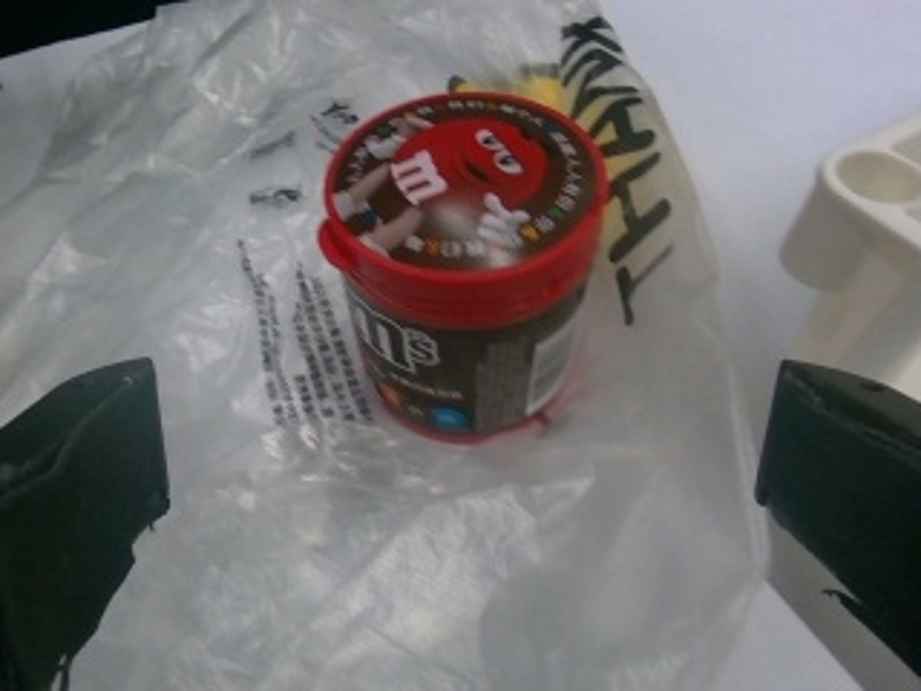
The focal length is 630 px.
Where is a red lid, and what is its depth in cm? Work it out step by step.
Location: (467, 177)
Edges: (325, 186), (598, 229)
Span in the image = √((598 - 325)² + (229 - 186)²) = 276 px
Real span ≈ 6.1 cm
Depth = focal length × real span / span in the image = 630 × 6.1 / 276 = 13.9 cm
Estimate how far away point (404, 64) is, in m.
0.295
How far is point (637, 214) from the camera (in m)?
0.176
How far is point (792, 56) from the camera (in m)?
0.278
